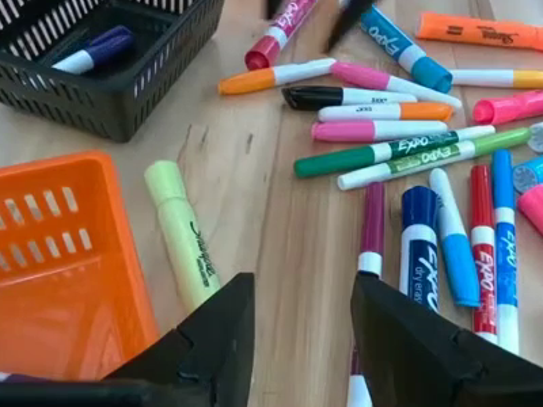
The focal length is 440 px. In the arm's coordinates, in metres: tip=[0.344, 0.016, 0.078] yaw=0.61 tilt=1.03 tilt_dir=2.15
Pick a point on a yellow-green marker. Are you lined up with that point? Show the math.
Yellow-green marker: at (198, 282)
Spot straight below the gripper: (281, 401)
Error right in the image ≈ -0.035 m
Error up in the image ≈ 0.042 m
Image right, in the arm's axes = (cos(yaw), sin(yaw)) = (cos(0.61), sin(0.61)) = (0.820, 0.573)
Image up, in the arm's axes = (-sin(yaw), cos(yaw)) = (-0.573, 0.820)
Move = error right * image right + error up * image up = -0.035 * (0.820, 0.573) + 0.042 * (-0.573, 0.820) = (-0.053, 0.014) m
Goal = tip + move = (0.344, 0.016) + (-0.053, 0.014) = (0.291, 0.030) m
Length of the move = sqrt((-0.053)^2 + 0.014^2) = 0.055 m
Lined up (within 0.02 m)? 0.055 >= 0.02, so no
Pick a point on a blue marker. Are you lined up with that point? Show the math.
Blue marker: at (431, 73)
Spot straight below the gripper: (281, 401)
Error right in the image ≈ 0.105 m
Error up in the image ≈ 0.207 m
Image right, in the arm's axes = (cos(yaw), sin(yaw)) = (cos(0.61), sin(0.61)) = (0.820, 0.573)
Image up, in the arm's axes = (-sin(yaw), cos(yaw)) = (-0.573, 0.820)
Move = error right * image right + error up * image up = 0.105 * (0.820, 0.573) + 0.207 * (-0.573, 0.820) = (-0.033, 0.230) m
Goal = tip + move = (0.344, 0.016) + (-0.033, 0.230) = (0.311, 0.246) m
Length of the move = sqrt((-0.033)^2 + 0.230^2) = 0.232 m
Lined up (within 0.02 m)? 0.232 >= 0.02, so no
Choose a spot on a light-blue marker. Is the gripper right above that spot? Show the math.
Light-blue marker: at (502, 185)
Spot straight below the gripper: (281, 401)
Error right in the image ≈ 0.126 m
Error up in the image ≈ 0.114 m
Image right, in the arm's axes = (cos(yaw), sin(yaw)) = (cos(0.61), sin(0.61)) = (0.820, 0.573)
Image up, in the arm's axes = (-sin(yaw), cos(yaw)) = (-0.573, 0.820)
Move = error right * image right + error up * image up = 0.126 * (0.820, 0.573) + 0.114 * (-0.573, 0.820) = (0.038, 0.166) m
Goal = tip + move = (0.344, 0.016) + (0.038, 0.166) = (0.382, 0.182) m
Length of the move = sqrt(0.038^2 + 0.166^2) = 0.170 m
Lined up (within 0.02 m)? 0.170 >= 0.02, so no
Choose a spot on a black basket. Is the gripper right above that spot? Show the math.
Black basket: at (21, 22)
Spot straight below the gripper: (281, 401)
Error right in the image ≈ -0.155 m
Error up in the image ≈ 0.202 m
Image right, in the arm's axes = (cos(yaw), sin(yaw)) = (cos(0.61), sin(0.61)) = (0.820, 0.573)
Image up, in the arm's axes = (-sin(yaw), cos(yaw)) = (-0.573, 0.820)
Move = error right * image right + error up * image up = -0.155 * (0.820, 0.573) + 0.202 * (-0.573, 0.820) = (-0.243, 0.077) m
Goal = tip + move = (0.344, 0.016) + (-0.243, 0.077) = (0.101, 0.093) m
Length of the move = sqrt((-0.243)^2 + 0.077^2) = 0.255 m
Lined up (within 0.02 m)? 0.255 >= 0.02, so no
